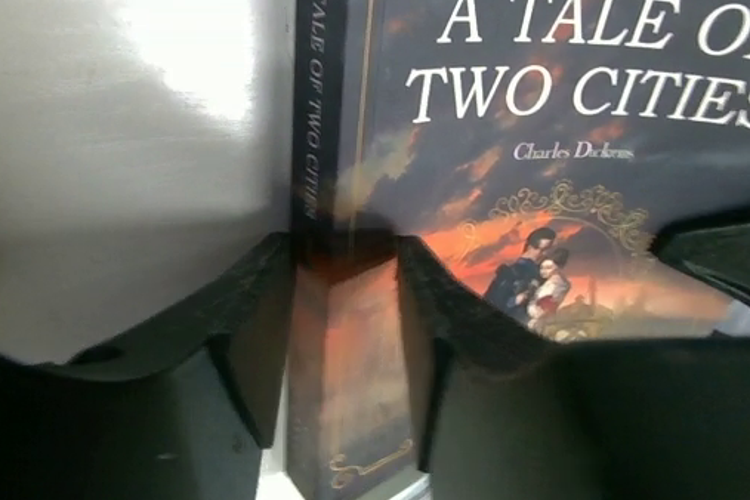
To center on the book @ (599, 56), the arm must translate right.
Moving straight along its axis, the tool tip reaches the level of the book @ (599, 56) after 2.7cm.
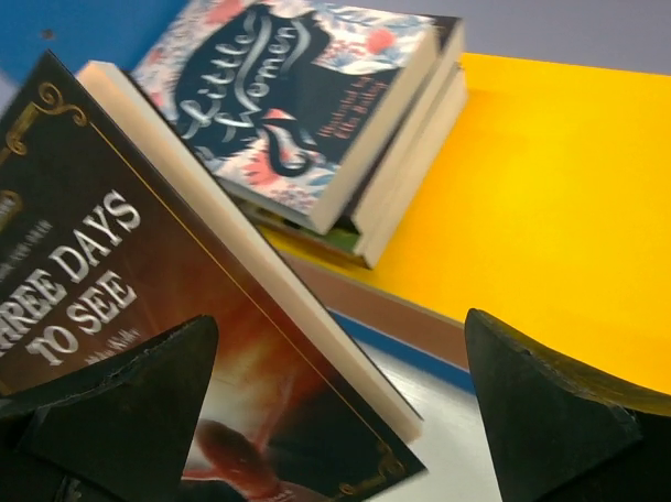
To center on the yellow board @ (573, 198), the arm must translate right.
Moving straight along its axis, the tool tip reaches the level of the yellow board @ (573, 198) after 11.2cm.
